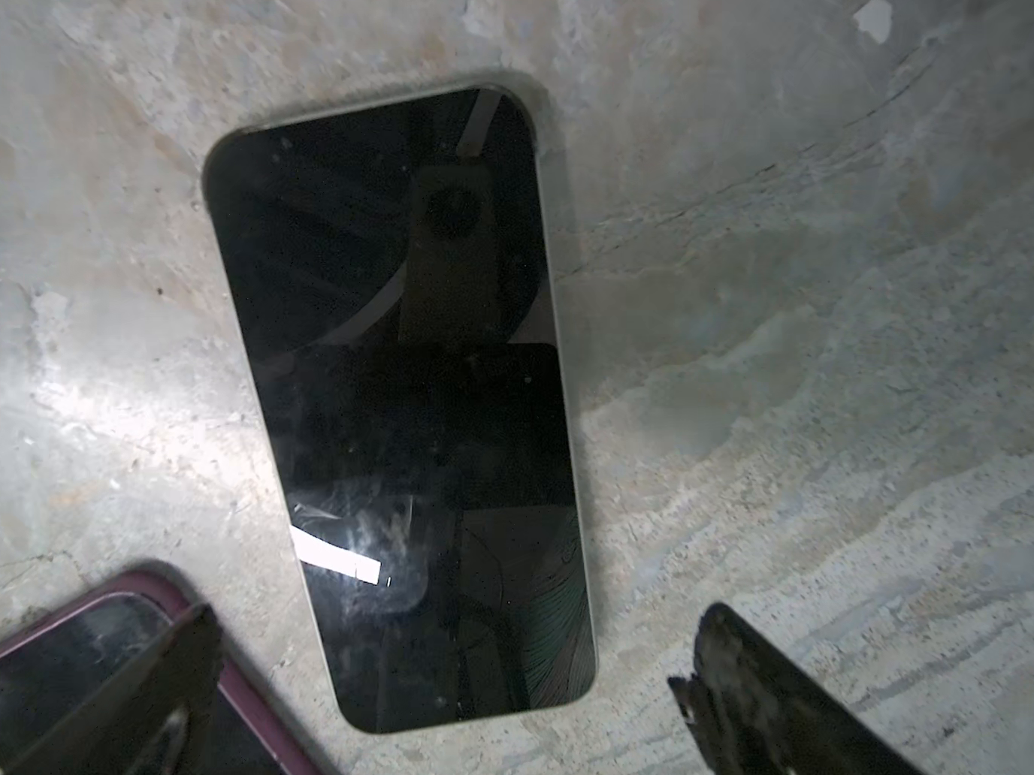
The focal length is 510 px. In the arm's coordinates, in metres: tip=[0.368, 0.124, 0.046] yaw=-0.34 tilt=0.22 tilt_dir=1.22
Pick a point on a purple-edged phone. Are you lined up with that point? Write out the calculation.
Purple-edged phone: at (64, 673)
Spot straight below the gripper: (448, 525)
Gap right in the image: about -0.104 m
Gap up in the image: about -0.042 m
Image right, in the arm's axes = (cos(yaw), sin(yaw)) = (cos(-0.34), sin(-0.34)) = (0.943, -0.333)
Image up, in the arm's axes = (-sin(yaw), cos(yaw)) = (0.333, 0.943)
Move = gap right * image right + gap up * image up = -0.104 * (0.943, -0.333) + (-0.042) * (0.333, 0.943) = (-0.112, -0.005) m
Target = tip + move = (0.368, 0.124) + (-0.112, -0.005) = (0.256, 0.119) m
Distance to move = sqrt((-0.112)^2 + (-0.005)^2) = 0.112 m
Lined up (within 0.02 m)? 0.112 >= 0.02, so no
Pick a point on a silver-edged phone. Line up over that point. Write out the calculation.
Silver-edged phone: at (398, 384)
Spot straight below the gripper: (448, 525)
Gap right in the image: about -0.012 m
Gap up in the image: about 0.034 m
Image right, in the arm's axes = (cos(yaw), sin(yaw)) = (cos(-0.34), sin(-0.34)) = (0.943, -0.333)
Image up, in the arm's axes = (-sin(yaw), cos(yaw)) = (0.333, 0.943)
Move = gap right * image right + gap up * image up = -0.012 * (0.943, -0.333) + 0.034 * (0.333, 0.943) = (0.000, 0.036) m
Target = tip + move = (0.368, 0.124) + (0.000, 0.036) = (0.368, 0.160) m
Distance to move = sqrt(0.000^2 + 0.036^2) = 0.036 m
Lined up before moving (within 0.02 m)? 0.036 >= 0.02, so no
